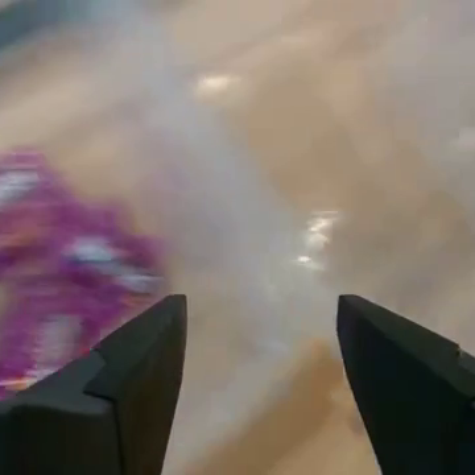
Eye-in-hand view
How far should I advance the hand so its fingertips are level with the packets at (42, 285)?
171 mm forward.

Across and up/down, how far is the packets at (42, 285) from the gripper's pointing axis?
The gripper should go 141 mm to the left and 74 mm down.

